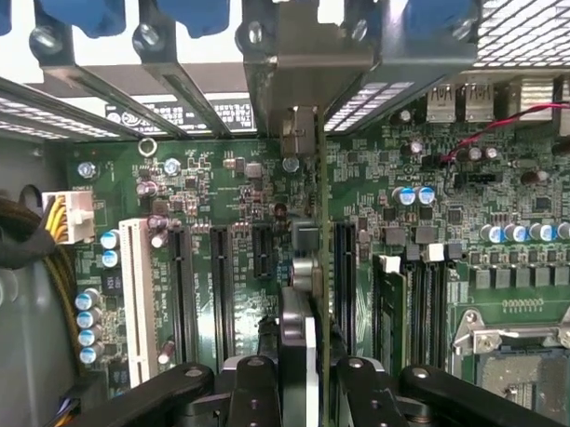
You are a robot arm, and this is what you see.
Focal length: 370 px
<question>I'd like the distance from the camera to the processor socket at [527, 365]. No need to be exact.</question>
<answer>19 centimetres.</answer>
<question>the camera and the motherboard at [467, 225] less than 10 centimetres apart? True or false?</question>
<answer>False.</answer>
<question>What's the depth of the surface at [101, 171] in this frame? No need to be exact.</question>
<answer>18 centimetres.</answer>
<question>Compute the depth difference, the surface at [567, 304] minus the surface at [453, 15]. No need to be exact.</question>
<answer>13 centimetres.</answer>
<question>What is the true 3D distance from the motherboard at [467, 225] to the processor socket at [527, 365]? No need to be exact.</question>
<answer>8 centimetres.</answer>
